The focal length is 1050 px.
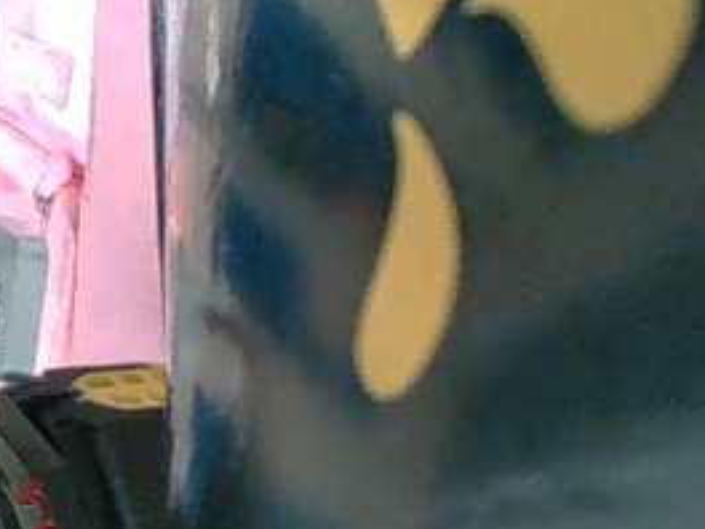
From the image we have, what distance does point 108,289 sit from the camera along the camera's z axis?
1.361ft

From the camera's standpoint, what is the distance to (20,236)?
0.292 m

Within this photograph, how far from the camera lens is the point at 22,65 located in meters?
0.478

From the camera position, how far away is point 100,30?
1.350ft

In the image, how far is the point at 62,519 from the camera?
0.948 ft

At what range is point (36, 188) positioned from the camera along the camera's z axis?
480 millimetres

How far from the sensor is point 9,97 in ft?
1.613

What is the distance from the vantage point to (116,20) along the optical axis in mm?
403

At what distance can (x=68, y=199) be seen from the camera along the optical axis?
1.486 feet
